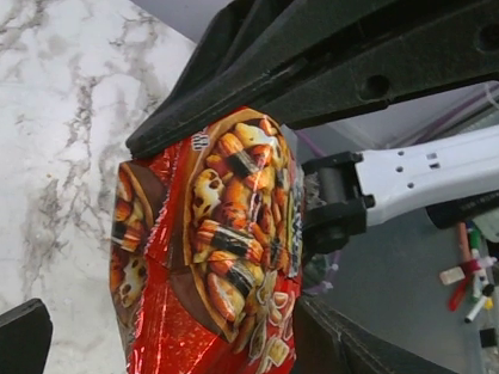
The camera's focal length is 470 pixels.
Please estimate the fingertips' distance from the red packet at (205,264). The gap between the jaw tips and the red packet at (205,264) is about 0.026 m.
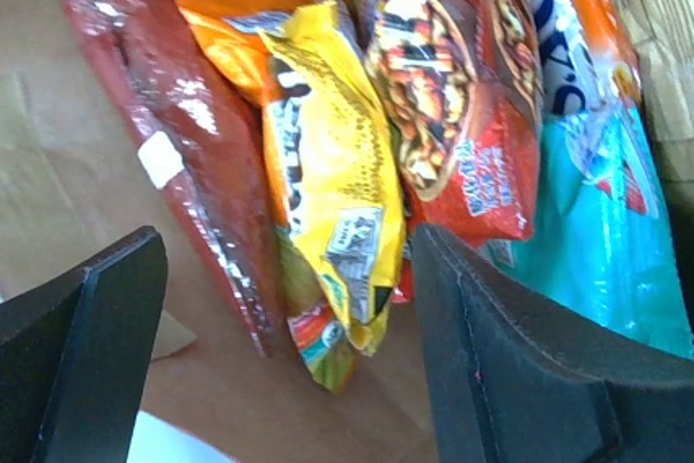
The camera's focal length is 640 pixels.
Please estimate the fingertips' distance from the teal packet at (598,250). The gap between the jaw tips and the teal packet at (598,250) is about 0.085 m.
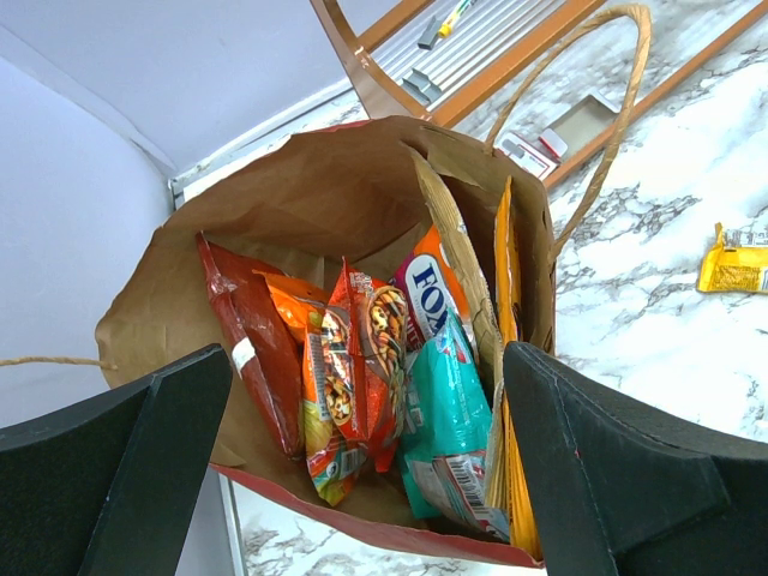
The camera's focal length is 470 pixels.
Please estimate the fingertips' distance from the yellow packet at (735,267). The gap between the jaw tips and the yellow packet at (735,267) is about 0.400 m.
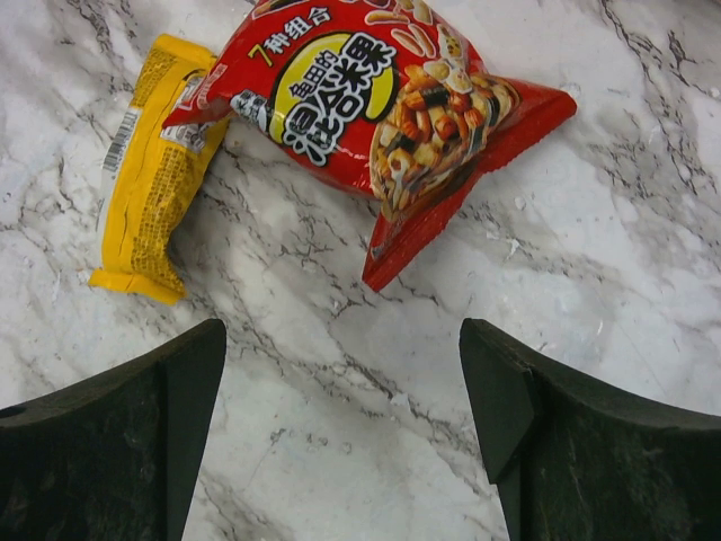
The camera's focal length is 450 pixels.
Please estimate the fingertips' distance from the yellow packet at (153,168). The gap between the jaw tips and the yellow packet at (153,168) is about 0.111 m.
